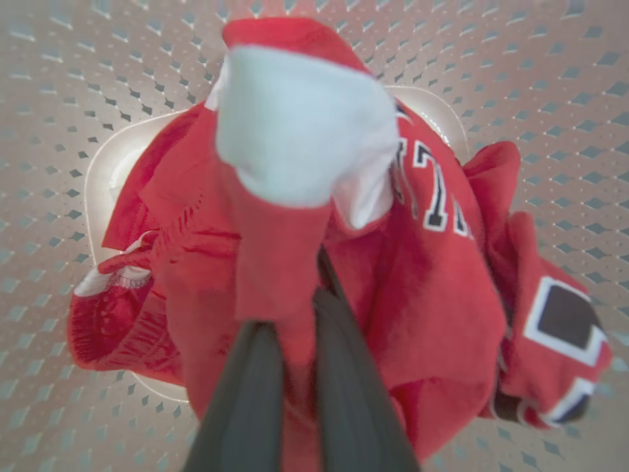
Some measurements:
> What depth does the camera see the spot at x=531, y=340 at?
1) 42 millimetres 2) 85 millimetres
2) 85 millimetres
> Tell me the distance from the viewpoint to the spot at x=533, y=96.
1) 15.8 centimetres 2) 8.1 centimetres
1) 15.8 centimetres
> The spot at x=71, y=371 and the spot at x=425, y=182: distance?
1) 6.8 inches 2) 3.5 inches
1) 6.8 inches
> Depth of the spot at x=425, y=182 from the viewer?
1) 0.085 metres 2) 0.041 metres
1) 0.085 metres
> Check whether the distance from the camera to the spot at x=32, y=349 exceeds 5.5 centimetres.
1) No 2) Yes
2) Yes
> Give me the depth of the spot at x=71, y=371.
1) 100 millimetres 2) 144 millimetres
2) 144 millimetres
